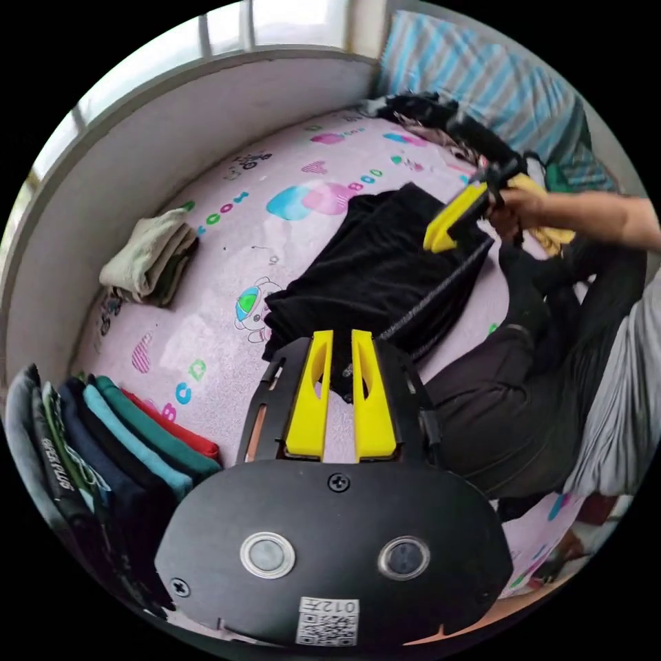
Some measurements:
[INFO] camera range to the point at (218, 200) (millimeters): 496
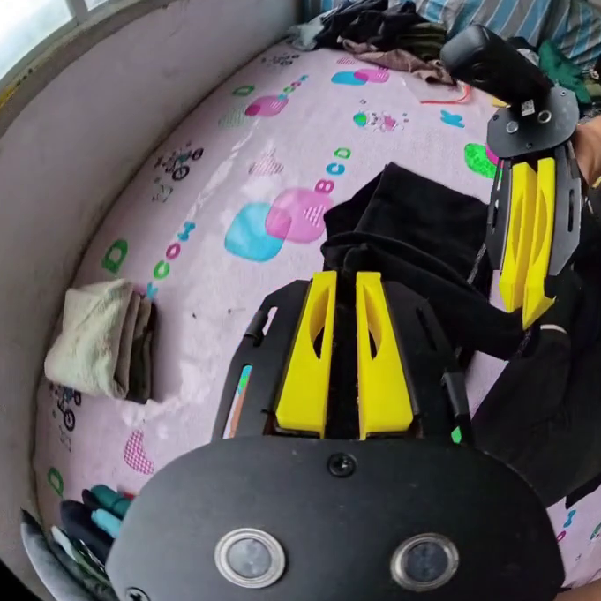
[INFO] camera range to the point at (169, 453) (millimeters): 456
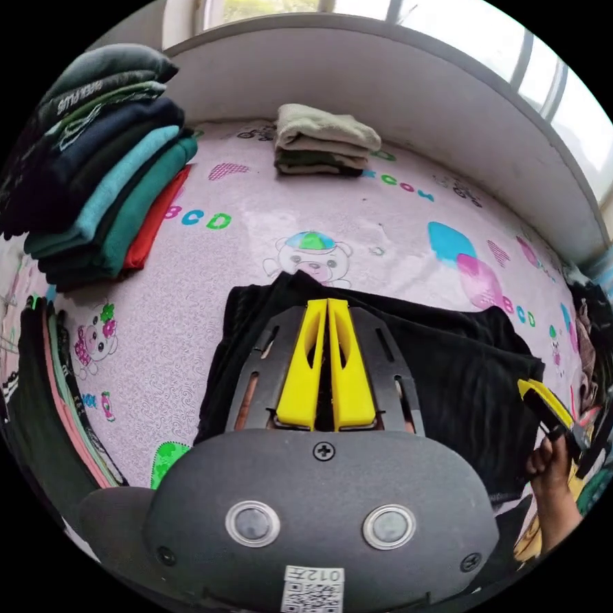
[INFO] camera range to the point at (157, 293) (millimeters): 264
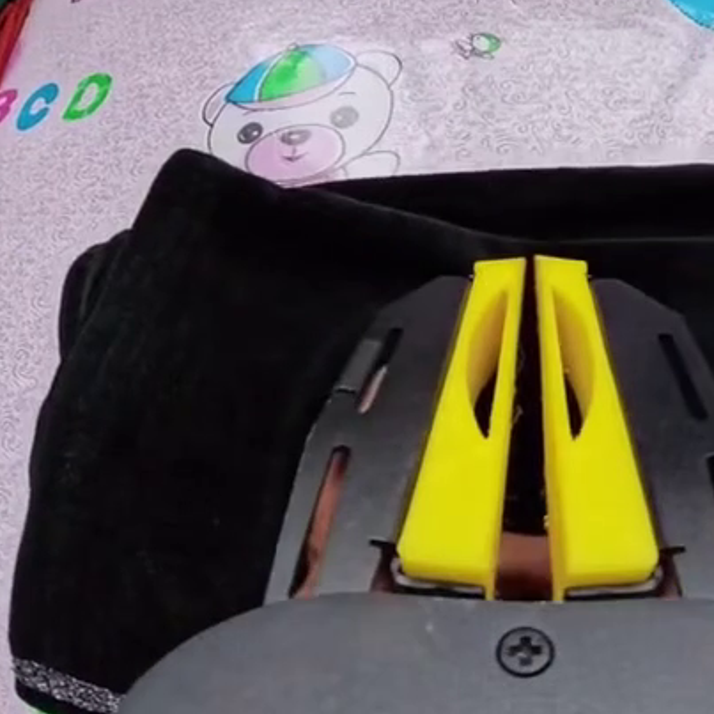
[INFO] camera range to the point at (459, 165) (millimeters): 237
